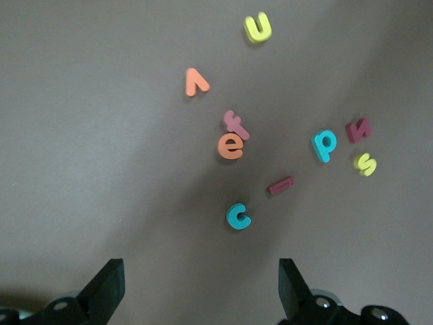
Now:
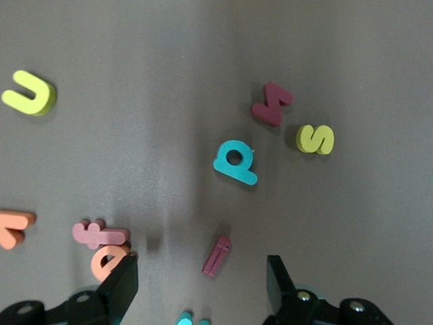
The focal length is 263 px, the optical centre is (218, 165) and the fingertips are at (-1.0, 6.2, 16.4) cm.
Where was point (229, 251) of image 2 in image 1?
[291, 186]
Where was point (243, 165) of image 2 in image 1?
[328, 149]
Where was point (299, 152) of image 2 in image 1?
[352, 165]
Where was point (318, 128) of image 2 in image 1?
[371, 159]
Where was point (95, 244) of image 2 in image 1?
[231, 129]
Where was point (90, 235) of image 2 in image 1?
[233, 122]
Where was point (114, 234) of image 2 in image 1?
[244, 131]
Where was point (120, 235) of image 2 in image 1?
[247, 135]
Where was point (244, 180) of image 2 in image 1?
[322, 156]
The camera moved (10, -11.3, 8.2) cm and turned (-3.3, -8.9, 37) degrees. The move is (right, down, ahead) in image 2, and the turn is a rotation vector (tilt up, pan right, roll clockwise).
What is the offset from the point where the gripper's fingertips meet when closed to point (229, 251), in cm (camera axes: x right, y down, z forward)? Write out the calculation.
Match in image 1: (291, 186)
Lens distortion: small
Corrected for the turn = (291, 186) rotated by (3.3, 8.9, -37) degrees = (328, 108)
Parallax in y = 108 - 251 = -143 px
Pixels from centre = 108 - 165 = -57 px
Depth = (focal length * move down - pixels from centre * move ahead) / parallax = (263 * (-11.3) - (-57) * 8.2) / (-143) = (-2971.9 - (-467.4)) / (-143) = -2504.5 / (-143) = 17.5 cm
Right of the camera = (x - centre x) * depth / focal length = (229 - 218) * 17.5 / 263 = 0.7 cm
Down from the camera = (y - centre y) * depth / focal length = (251 - 165) * 17.5 / 263 = 5.7 cm
Offset = (right, down, depth) - fingertips = (0.7, 5.7, 17.5) - (-1.0, 6.2, 16.4) = (1.7, -0.5, 1.1) cm
Between the fingers? maybe
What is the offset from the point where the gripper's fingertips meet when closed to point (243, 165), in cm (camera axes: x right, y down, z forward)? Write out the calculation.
Match in image 1: (328, 149)
Lens distortion: small
Corrected for the turn = (328, 149) rotated by (3.3, 8.9, -37) degrees = (338, 51)
Parallax in y = 51 - 165 = -114 px
Pixels from centre = 51 - 165 = -114 px
Depth = (focal length * move down - pixels from centre * move ahead) / parallax = (263 * (-11.3) - (-114) * 8.2) / (-114) = (-2971.9 - (-934.8)) / (-114) = -2037.1 / (-114) = 17.9 cm
Right of the camera = (x - centre x) * depth / focal length = (243 - 218) * 17.9 / 263 = 1.7 cm
Down from the camera = (y - centre y) * depth / focal length = (165 - 165) * 17.9 / 263 = 0.0 cm
Offset = (right, down, depth) - fingertips = (1.7, 0.0, 17.9) - (-1.0, 6.2, 16.4) = (2.7, -6.2, 1.5) cm
Between the fingers? no
